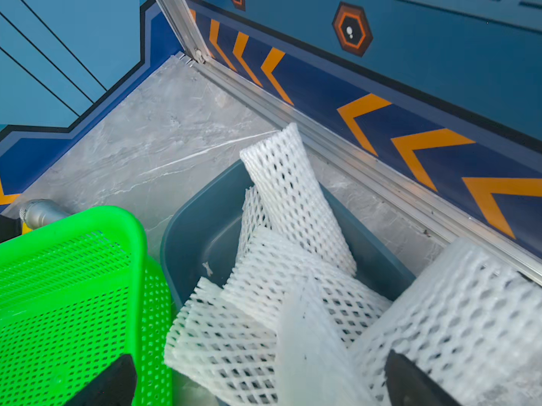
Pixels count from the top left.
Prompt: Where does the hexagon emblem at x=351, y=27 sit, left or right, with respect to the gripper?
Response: right

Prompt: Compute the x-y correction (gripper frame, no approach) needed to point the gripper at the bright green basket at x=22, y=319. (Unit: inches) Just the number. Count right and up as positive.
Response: [-13.6, -7.6]

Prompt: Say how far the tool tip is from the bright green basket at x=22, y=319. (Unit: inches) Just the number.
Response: 17.6

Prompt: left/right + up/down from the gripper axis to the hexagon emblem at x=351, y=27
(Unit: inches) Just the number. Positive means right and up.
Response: [3.2, 5.2]

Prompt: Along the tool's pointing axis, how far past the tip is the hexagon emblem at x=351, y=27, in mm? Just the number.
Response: 223

